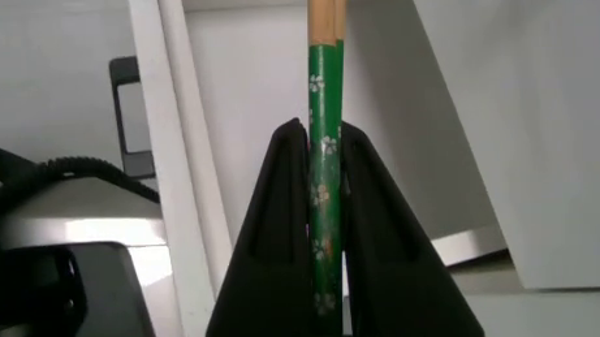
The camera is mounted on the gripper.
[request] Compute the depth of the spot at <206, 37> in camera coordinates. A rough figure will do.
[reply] approximately 43 cm
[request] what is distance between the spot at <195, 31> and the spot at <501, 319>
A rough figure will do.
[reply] approximately 37 cm
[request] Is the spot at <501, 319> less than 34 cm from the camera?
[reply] yes
